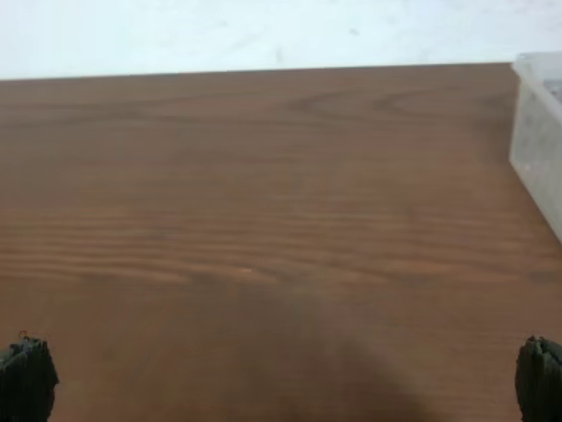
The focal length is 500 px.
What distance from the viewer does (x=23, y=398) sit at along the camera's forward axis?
0.291 feet

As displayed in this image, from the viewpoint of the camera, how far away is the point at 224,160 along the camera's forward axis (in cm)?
45.2

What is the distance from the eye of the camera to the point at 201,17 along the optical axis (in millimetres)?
573

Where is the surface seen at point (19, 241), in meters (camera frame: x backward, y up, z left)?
(-0.381, -0.023, 0.202)

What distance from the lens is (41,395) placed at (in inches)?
3.77

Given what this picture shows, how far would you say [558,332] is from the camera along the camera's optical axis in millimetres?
288

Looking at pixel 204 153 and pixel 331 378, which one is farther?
pixel 204 153

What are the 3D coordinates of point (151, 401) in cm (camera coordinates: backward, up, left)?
(-27.0, -10.3, 7.0)

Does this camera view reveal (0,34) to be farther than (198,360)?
Yes

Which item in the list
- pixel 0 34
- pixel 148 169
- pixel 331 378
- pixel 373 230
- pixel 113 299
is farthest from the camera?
pixel 0 34

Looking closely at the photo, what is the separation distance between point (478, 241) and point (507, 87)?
0.259 meters

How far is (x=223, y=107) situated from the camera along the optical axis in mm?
536

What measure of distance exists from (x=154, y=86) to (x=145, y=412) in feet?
1.388

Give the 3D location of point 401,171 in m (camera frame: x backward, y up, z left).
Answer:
(-0.422, 0.034, -0.103)

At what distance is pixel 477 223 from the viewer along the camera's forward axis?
36.4cm

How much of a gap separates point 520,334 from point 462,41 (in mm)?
396

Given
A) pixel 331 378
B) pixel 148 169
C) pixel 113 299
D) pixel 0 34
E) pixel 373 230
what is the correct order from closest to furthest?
pixel 331 378
pixel 113 299
pixel 373 230
pixel 148 169
pixel 0 34

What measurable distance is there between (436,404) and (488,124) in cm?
30.7

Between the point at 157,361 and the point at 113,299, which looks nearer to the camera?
the point at 157,361

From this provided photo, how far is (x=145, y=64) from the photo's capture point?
61.5 cm

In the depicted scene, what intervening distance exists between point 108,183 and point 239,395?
0.244m

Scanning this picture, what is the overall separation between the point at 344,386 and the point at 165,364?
10.3 cm

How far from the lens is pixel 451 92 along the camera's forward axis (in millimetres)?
530
